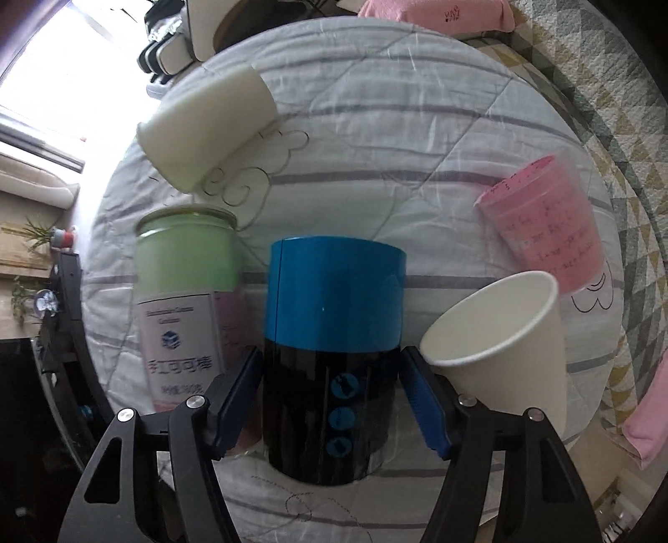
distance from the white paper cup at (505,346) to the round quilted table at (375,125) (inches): 6.2
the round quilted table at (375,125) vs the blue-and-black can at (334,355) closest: blue-and-black can
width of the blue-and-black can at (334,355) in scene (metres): 0.059
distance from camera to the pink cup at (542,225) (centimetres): 9.0
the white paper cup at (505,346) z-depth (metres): 0.072
